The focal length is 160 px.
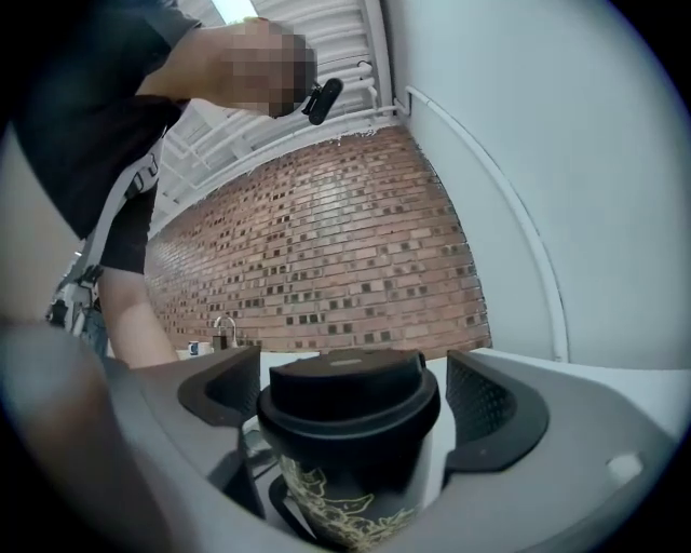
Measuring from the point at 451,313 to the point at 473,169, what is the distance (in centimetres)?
65.5

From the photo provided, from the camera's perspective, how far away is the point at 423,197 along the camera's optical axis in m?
0.862

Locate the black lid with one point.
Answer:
(348, 394)

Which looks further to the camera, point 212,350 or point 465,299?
point 212,350

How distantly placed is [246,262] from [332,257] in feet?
1.998

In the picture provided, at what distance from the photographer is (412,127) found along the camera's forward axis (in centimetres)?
96.9

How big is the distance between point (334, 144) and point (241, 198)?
36.58 inches

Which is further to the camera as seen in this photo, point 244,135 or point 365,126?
point 244,135

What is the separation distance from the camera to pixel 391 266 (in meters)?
0.793

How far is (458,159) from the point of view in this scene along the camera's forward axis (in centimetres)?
61.7

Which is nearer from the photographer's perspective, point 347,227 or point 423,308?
point 423,308

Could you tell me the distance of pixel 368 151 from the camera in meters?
1.055

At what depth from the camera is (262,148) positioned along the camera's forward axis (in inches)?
46.63

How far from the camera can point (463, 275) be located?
0.707 metres

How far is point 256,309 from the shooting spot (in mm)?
880

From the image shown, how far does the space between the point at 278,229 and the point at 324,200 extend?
1.176 ft

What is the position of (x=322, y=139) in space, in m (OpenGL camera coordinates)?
(-0.252, 1.188, -1.221)

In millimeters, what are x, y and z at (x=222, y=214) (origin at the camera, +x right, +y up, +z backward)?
(-1160, 530, -1225)
